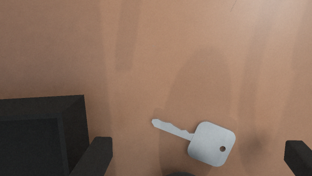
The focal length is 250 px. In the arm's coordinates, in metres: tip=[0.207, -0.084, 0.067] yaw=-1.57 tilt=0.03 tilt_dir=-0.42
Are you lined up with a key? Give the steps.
Key: at (203, 140)
Going straight down, the gripper lands at: (196, 134)
Error right in the image ≈ 0.005 m
Error up in the image ≈ -0.004 m
Image right, in the arm's axes = (cos(yaw), sin(yaw)) = (cos(-1.57), sin(-1.57)) = (0.001, -1.000)
Image up, in the arm's axes = (-sin(yaw), cos(yaw)) = (1.000, 0.001)
Move = error right · image right + error up · image up = 0.005 · (0.001, -1.000) + (-0.004) · (1.000, 0.001) = (-0.004, -0.005) m
Goal = tip + move = (0.207, -0.084) + (-0.004, -0.005) = (0.203, -0.089) m
Length of the move = √((-0.004)² + (-0.005)²) = 0.006 m
Lined up (within 0.02 m)? 0.006 < 0.02, so yes
